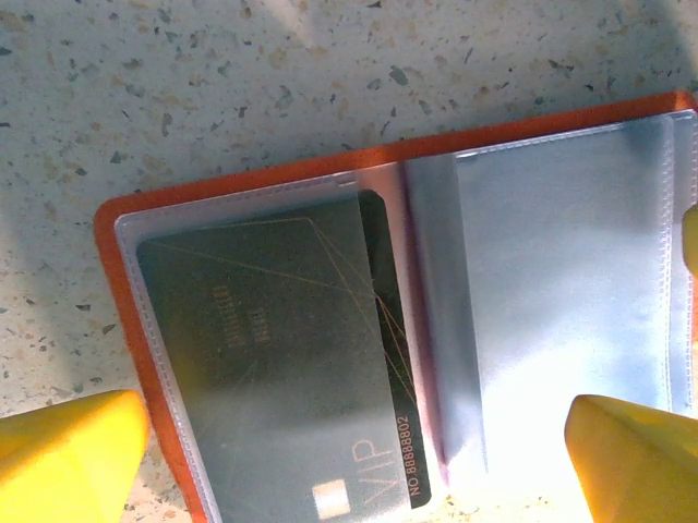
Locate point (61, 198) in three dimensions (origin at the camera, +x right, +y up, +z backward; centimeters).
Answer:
(-6.6, 1.4, -9.7)

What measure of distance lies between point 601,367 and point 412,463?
0.055 meters

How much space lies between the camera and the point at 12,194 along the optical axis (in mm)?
96

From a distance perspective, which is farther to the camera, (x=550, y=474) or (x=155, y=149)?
(x=550, y=474)

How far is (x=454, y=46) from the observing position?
9.9 centimetres

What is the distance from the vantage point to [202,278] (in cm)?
9.2

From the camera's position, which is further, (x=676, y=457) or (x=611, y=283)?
(x=611, y=283)

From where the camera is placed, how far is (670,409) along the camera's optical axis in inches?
4.59

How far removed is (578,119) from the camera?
0.101 metres

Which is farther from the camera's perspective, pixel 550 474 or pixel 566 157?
pixel 550 474

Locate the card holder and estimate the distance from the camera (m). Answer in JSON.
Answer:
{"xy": [545, 251], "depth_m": 0.101}

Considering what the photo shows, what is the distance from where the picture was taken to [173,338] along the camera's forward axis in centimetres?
9.5

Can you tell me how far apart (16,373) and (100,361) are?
2.0cm

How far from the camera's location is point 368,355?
101 millimetres

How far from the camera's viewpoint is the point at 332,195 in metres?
0.092

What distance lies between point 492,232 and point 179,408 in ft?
0.275

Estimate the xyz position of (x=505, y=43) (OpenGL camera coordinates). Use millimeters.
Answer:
(37, 52, -100)

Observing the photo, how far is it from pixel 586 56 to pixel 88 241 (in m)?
0.128
